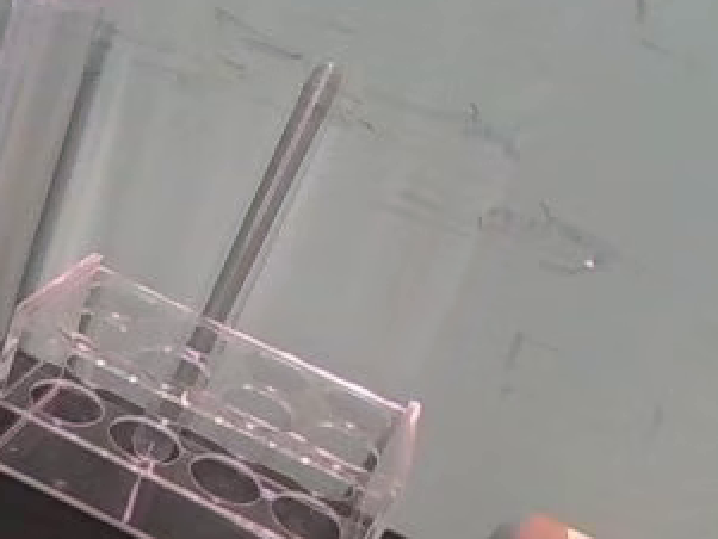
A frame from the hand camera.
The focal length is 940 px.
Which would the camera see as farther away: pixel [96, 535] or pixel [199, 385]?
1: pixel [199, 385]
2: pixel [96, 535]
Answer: 1: pixel [199, 385]
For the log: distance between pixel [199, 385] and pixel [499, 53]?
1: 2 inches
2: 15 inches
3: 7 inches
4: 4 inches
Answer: 3: 7 inches
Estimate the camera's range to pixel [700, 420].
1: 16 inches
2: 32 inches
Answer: 1: 16 inches
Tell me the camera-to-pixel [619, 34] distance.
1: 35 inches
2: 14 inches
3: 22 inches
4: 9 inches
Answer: 2: 14 inches
